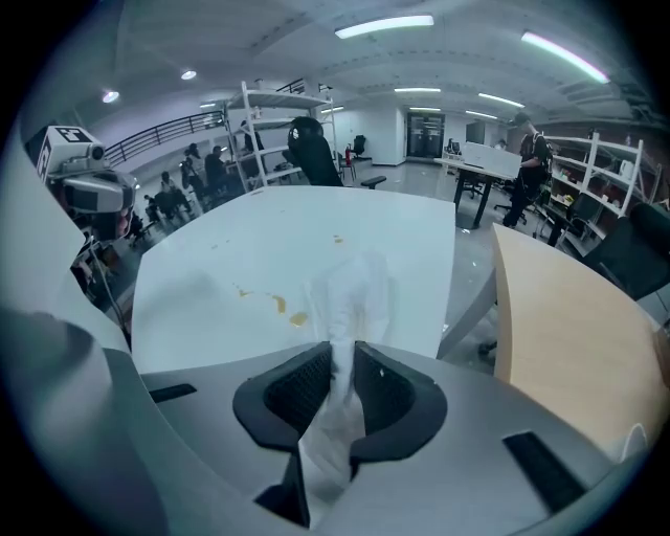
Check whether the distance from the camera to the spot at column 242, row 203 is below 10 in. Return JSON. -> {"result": false}
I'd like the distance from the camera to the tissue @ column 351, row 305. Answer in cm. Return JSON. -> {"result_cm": 12.2}
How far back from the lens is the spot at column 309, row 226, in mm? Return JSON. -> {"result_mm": 278}
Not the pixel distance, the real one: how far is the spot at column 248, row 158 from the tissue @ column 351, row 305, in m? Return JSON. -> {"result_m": 2.809}
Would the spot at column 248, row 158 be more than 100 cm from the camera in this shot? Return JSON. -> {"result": true}
